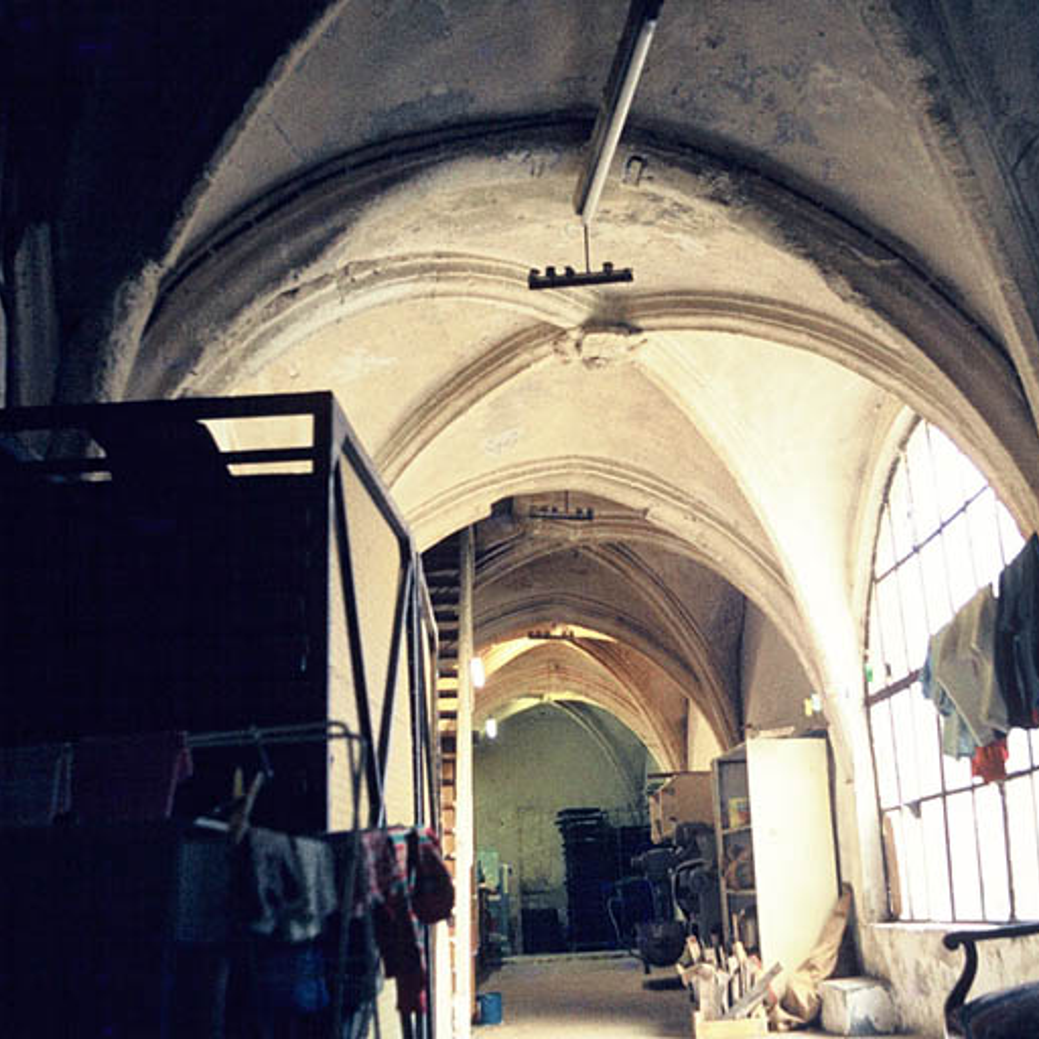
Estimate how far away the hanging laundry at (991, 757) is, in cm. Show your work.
Edge pixels: (993, 739), (993, 783)
Actual size ≈ 22.3 cm
Size in the image = 783 - 739 = 44 px
Focal length ≈ 1260 px
Distance = focal length * actual size / size in the image = 1260 * 22.3 / 44 = 638.6 cm
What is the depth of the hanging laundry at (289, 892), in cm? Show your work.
Edge pixels: (288, 834), (288, 942)
Actual size ≈ 24.2 cm
Size in the image = 942 - 834 = 108 px
Distance = focal length * actual size / size in the image = 1260 * 24.2 / 108 = 282.3 cm
